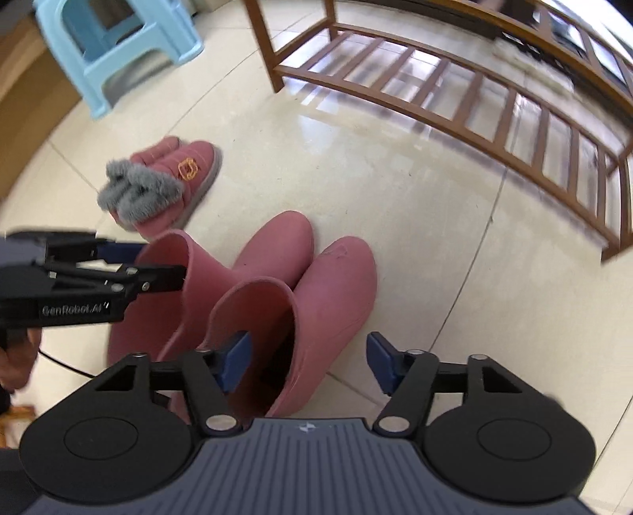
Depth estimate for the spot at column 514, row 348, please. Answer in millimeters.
Around 303 mm.
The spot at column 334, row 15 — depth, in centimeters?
Looks like 45.8 cm.
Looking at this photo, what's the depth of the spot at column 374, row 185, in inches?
15.8 in, roughly.
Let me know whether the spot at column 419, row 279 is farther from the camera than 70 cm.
no
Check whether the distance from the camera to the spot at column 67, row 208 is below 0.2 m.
no
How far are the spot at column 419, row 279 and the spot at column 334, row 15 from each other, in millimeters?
574 mm or so.
